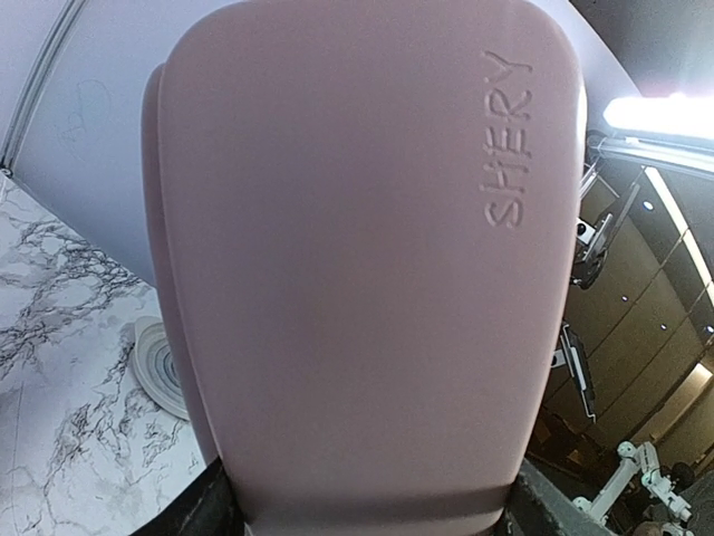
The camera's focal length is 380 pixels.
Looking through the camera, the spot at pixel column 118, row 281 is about 553 millimeters away.
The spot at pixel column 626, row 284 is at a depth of 2864 millimeters.
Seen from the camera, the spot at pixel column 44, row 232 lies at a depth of 488 millimeters.
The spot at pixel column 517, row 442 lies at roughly 70 millimeters from the camera.
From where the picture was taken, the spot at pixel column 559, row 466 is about 3512 millimeters away.
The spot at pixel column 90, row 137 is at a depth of 566 millimeters.
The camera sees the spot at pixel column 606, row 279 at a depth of 2846 millimeters.
